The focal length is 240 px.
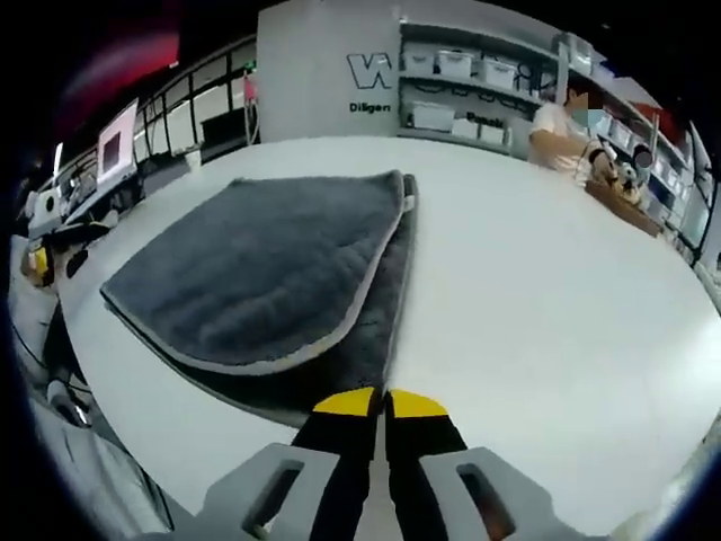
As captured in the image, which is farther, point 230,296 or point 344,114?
point 344,114

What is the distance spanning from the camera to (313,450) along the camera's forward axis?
61 millimetres

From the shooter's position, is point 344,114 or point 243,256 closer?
point 243,256

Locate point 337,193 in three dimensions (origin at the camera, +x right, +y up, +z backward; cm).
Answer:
(-5.0, 12.5, -32.5)

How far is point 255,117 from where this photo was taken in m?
2.247

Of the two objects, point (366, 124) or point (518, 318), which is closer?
point (518, 318)

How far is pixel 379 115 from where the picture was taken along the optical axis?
2.420 meters

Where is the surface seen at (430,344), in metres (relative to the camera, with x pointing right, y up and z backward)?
(0.039, -0.043, -0.152)

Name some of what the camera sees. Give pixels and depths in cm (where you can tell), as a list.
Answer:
- dark grey towel (259, 271): 19.5 cm
- monitor (117, 141)
- person (563, 124)
- white table (541, 294): 18.5 cm

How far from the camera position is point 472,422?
0.110m

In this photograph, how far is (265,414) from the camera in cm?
11.1

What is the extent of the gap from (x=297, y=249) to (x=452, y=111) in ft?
8.484

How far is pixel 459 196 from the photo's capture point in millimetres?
355

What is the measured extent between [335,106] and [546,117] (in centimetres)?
246.2

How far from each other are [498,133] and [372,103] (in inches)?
60.08

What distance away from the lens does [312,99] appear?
230.4 cm

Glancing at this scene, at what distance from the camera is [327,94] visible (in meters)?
2.265

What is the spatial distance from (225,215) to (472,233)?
341 mm
